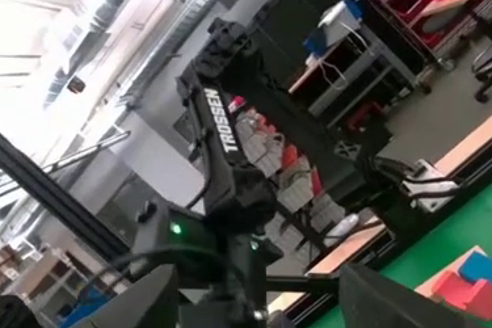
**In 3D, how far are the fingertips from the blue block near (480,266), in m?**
Around 0.418 m.

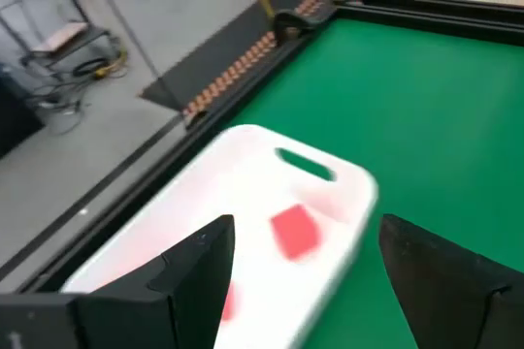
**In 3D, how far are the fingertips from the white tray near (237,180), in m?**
Around 0.192 m.

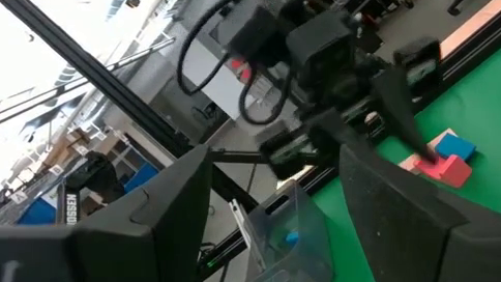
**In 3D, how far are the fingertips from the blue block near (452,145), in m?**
Around 0.420 m.

